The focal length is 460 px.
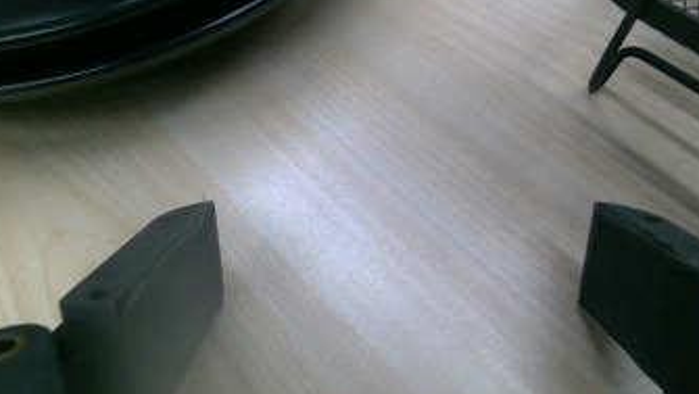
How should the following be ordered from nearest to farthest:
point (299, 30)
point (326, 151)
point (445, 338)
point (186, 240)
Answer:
1. point (186, 240)
2. point (445, 338)
3. point (326, 151)
4. point (299, 30)

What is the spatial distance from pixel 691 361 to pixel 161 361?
0.077 meters

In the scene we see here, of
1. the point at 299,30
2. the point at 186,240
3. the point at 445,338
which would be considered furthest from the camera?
the point at 299,30

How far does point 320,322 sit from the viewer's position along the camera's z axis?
99mm

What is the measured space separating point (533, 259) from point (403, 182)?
0.036 meters

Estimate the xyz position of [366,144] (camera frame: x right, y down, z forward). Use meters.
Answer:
(0.005, -0.014, 0.122)

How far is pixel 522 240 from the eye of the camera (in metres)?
0.107

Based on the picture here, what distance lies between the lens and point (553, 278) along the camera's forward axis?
0.102 meters

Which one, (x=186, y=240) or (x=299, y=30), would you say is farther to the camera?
(x=299, y=30)

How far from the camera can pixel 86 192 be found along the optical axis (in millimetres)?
117

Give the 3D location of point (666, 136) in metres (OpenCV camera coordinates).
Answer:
(0.086, -0.016, 0.120)

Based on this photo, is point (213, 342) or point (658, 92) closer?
point (213, 342)

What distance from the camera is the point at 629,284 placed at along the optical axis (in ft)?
0.248

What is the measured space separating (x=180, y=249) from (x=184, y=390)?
0.039m

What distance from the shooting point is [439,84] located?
0.131 meters

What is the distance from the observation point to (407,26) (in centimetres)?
14.3

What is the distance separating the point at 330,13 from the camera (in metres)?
0.147

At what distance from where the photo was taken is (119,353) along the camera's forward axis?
57mm

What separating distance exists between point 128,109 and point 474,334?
110mm

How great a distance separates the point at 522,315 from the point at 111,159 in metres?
0.110

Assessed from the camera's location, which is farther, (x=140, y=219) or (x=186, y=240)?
(x=140, y=219)

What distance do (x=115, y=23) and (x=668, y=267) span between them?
0.112 m

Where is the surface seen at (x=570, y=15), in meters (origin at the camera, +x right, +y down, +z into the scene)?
(0.071, -0.058, 0.144)
